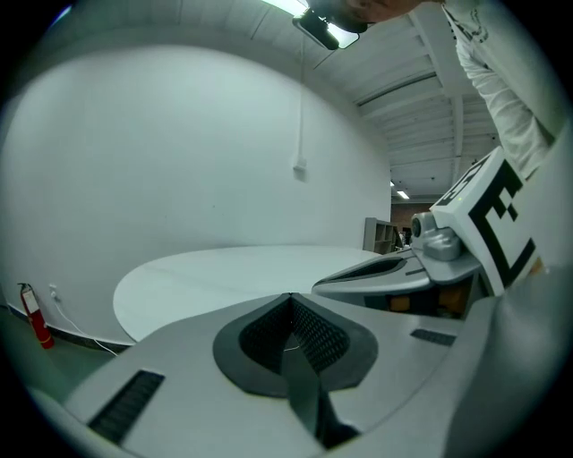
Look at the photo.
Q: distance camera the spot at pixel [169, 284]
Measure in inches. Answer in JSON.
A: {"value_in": 9.8}
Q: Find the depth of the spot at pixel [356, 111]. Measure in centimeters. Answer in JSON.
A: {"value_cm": 128.6}
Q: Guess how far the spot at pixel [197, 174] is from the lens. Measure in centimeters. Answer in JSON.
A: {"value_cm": 59.4}
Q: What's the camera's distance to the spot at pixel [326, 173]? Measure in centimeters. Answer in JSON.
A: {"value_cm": 104.5}
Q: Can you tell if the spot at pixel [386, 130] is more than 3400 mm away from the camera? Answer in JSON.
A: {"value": false}
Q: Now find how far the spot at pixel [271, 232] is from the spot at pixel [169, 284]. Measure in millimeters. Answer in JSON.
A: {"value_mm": 627}
